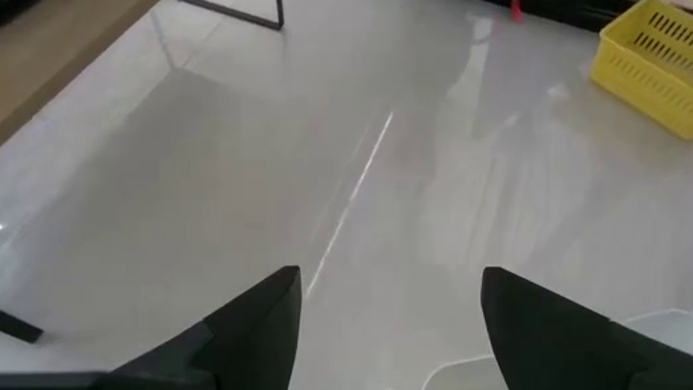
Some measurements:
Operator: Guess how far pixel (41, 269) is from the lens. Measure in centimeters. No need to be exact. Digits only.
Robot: 36
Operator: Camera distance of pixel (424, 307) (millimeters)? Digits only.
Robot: 349
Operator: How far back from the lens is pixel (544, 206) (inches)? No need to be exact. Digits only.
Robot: 16
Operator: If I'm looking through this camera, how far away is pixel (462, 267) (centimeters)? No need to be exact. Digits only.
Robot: 37
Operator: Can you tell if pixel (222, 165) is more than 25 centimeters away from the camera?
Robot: Yes
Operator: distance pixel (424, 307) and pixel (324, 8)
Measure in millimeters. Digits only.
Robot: 395
